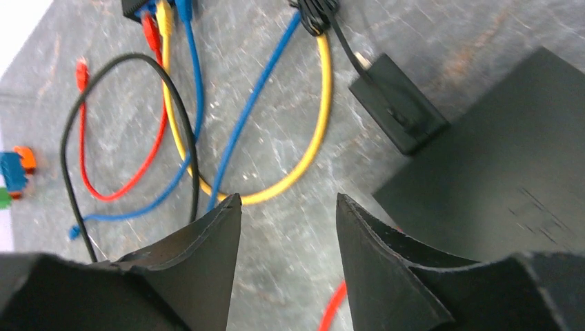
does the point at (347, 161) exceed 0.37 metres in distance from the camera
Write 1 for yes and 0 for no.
0
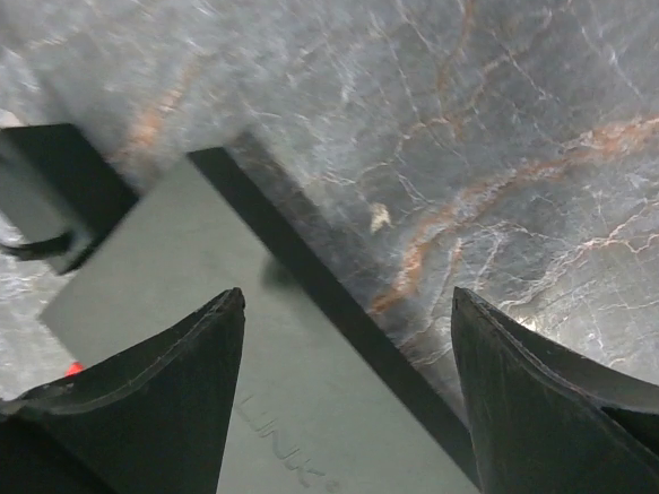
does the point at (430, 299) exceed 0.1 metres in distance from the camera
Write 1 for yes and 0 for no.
1
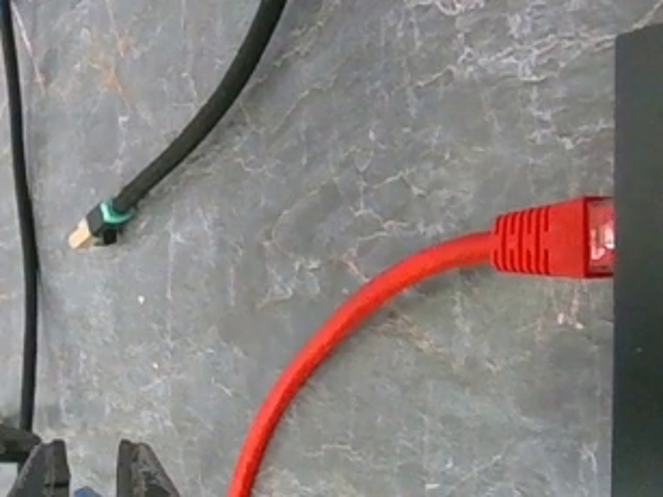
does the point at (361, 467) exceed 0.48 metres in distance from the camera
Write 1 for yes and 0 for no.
0
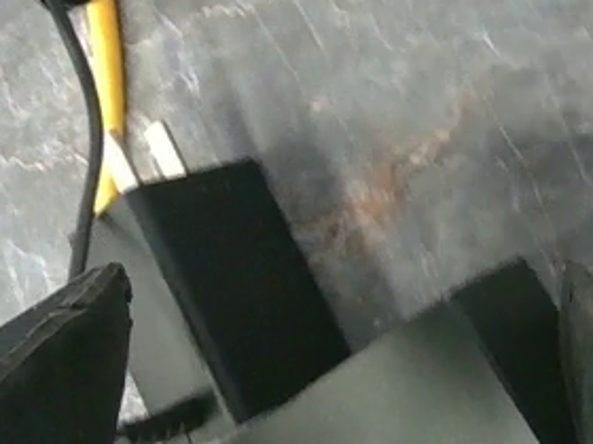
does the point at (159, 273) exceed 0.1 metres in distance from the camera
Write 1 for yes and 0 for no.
1
